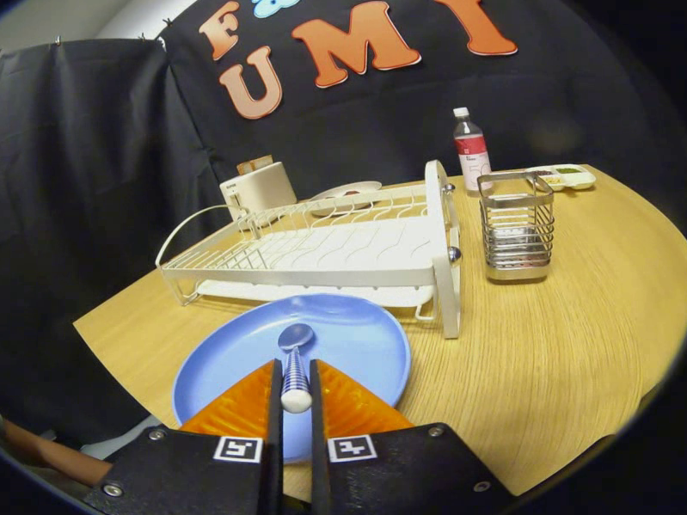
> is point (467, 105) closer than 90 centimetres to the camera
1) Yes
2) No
1)
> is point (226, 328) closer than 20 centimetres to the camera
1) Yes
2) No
2)
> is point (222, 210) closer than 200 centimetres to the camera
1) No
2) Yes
2)
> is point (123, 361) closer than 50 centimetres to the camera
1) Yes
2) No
1)
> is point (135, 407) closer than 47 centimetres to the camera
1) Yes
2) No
2)
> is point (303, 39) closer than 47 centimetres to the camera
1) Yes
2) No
2)
